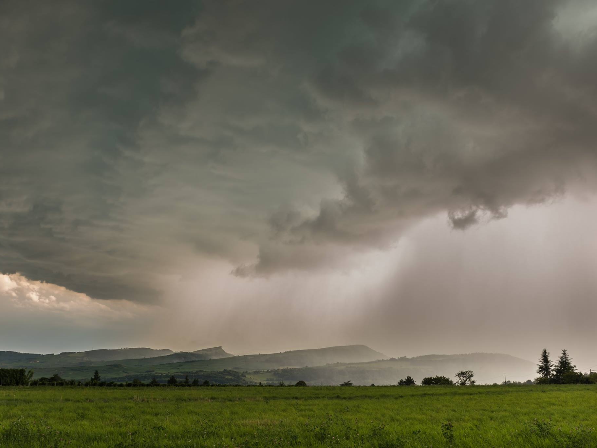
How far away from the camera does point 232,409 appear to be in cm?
3115

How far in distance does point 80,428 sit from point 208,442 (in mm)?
9153

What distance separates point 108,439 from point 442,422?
17.5 metres

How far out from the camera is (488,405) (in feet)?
112

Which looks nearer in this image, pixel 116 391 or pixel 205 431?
pixel 205 431

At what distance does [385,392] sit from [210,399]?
28.5 meters

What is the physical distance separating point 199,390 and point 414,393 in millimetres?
36508

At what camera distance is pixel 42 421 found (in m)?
21.5

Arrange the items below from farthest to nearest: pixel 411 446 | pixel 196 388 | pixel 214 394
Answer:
pixel 196 388 → pixel 214 394 → pixel 411 446

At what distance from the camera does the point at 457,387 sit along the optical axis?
7626 cm

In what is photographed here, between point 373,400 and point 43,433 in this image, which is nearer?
point 43,433

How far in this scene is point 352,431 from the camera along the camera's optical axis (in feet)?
59.0

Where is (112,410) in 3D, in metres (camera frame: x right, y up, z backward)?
(-15.29, -15.53, -29.69)

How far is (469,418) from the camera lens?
2456 cm

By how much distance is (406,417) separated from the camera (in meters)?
26.0

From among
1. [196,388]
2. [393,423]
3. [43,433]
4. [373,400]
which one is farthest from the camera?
[196,388]

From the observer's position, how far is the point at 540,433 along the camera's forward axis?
15927 mm

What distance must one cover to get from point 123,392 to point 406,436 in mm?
52937

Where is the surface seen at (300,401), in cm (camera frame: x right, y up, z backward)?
(17, -2021, -4062)

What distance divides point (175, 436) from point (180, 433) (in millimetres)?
647

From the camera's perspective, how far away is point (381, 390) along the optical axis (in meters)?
63.1

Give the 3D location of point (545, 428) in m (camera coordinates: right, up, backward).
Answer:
(11.28, -9.45, -16.66)

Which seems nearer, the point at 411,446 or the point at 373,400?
the point at 411,446
